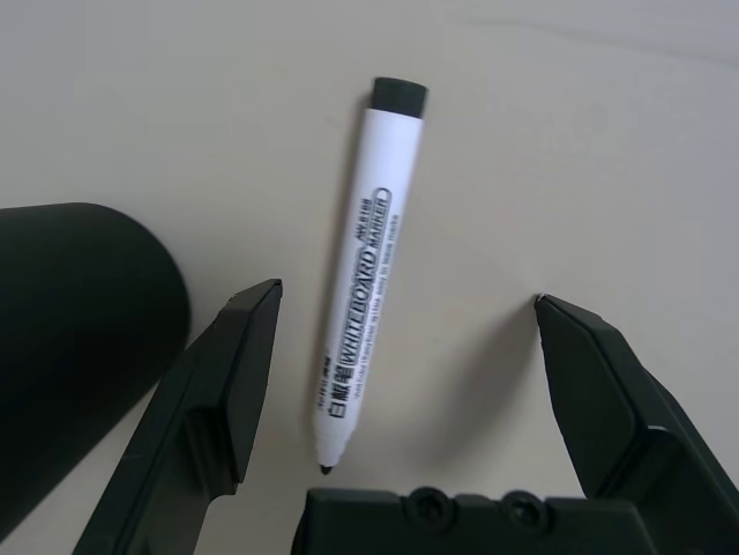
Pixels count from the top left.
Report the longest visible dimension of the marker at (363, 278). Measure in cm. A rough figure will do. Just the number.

12

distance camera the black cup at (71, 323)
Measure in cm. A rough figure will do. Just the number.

10

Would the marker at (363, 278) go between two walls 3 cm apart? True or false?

True

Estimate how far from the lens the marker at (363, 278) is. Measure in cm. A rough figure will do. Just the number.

12

